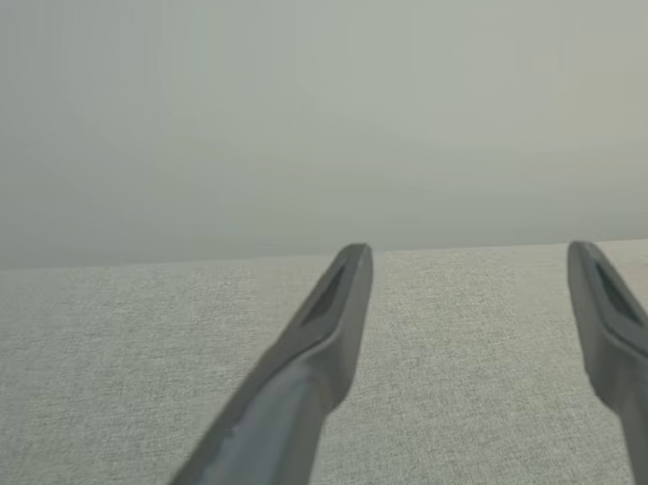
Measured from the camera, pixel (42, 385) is 285mm away.
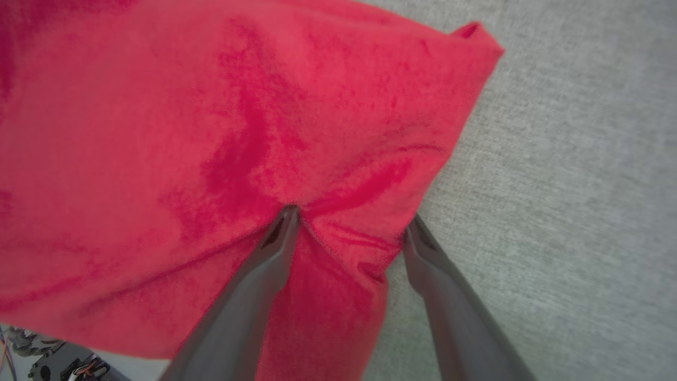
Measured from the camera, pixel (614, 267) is 79mm away.
